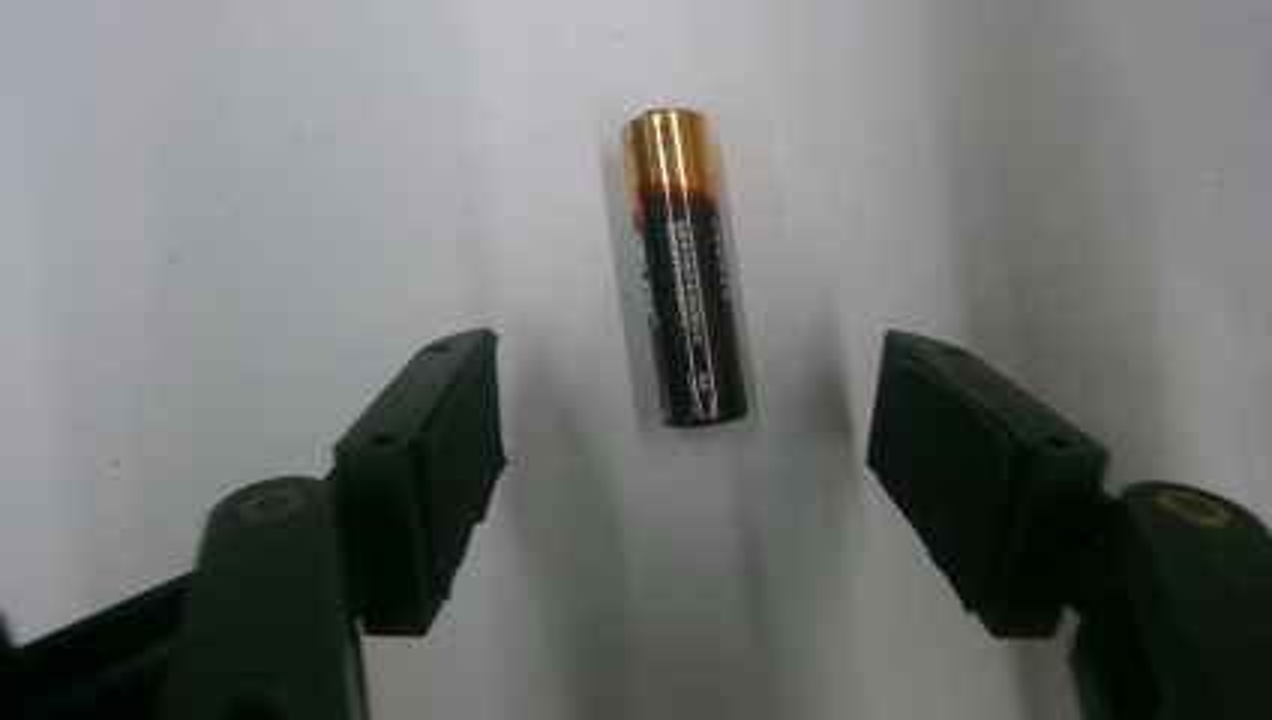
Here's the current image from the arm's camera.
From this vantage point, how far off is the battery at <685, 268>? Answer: 102 mm
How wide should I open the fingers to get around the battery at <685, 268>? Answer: 13 mm
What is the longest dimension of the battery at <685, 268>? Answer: 50 mm
